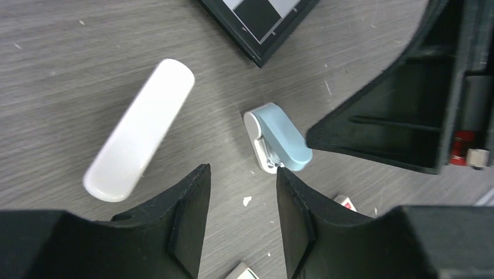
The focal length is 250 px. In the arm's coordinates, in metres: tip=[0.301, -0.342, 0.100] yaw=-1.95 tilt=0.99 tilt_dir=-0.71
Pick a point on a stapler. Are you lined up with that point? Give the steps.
Stapler: pixel (282, 150)
Going straight down, the gripper lands at: (203, 164)
Error right in the image ≈ 0.051 m
Error up in the image ≈ 0.013 m
Image right, in the arm's axes = (cos(yaw), sin(yaw)) = (cos(-1.95), sin(-1.95)) = (-0.370, -0.929)
Image up, in the arm's axes = (-sin(yaw), cos(yaw)) = (0.929, -0.370)
Move = error right * image right + error up * image up = 0.051 * (-0.370, -0.929) + 0.013 * (0.929, -0.370) = (-0.007, -0.052) m
Goal = tip + move = (0.301, -0.342) + (-0.007, -0.052) = (0.294, -0.394) m
Distance to move = sqrt((-0.007)^2 + (-0.052)^2) = 0.052 m
Lined up (within 0.02 m)? 0.052 >= 0.02, so no
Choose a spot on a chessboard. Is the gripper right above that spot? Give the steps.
Chessboard: pixel (260, 21)
Going straight down, the gripper lands at: (203, 164)
Error right in the image ≈ 0.043 m
Error up in the image ≈ 0.126 m
Image right, in the arm's axes = (cos(yaw), sin(yaw)) = (cos(-1.95), sin(-1.95)) = (-0.370, -0.929)
Image up, in the arm's axes = (-sin(yaw), cos(yaw)) = (0.929, -0.370)
Move = error right * image right + error up * image up = 0.043 * (-0.370, -0.929) + 0.126 * (0.929, -0.370) = (0.101, -0.087) m
Goal = tip + move = (0.301, -0.342) + (0.101, -0.087) = (0.402, -0.429) m
Distance to move = sqrt(0.101^2 + (-0.087)^2) = 0.133 m
Lined up (within 0.02 m)? 0.133 >= 0.02, so no
